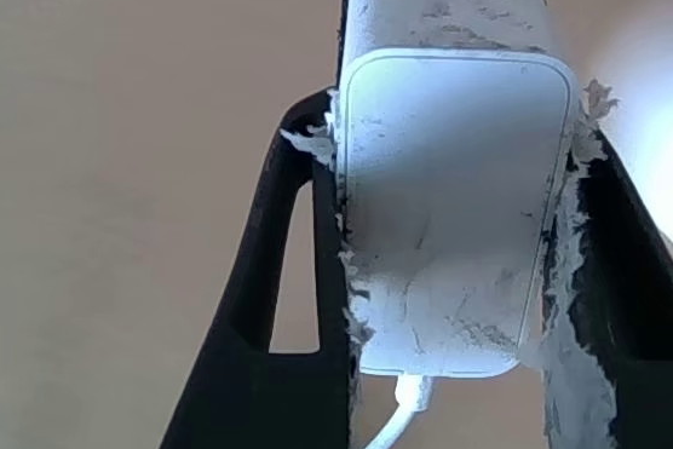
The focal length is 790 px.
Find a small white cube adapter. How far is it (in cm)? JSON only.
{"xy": [459, 91], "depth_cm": 9.4}
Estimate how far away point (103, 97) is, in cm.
23.5
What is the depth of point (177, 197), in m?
0.23
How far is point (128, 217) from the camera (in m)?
0.23
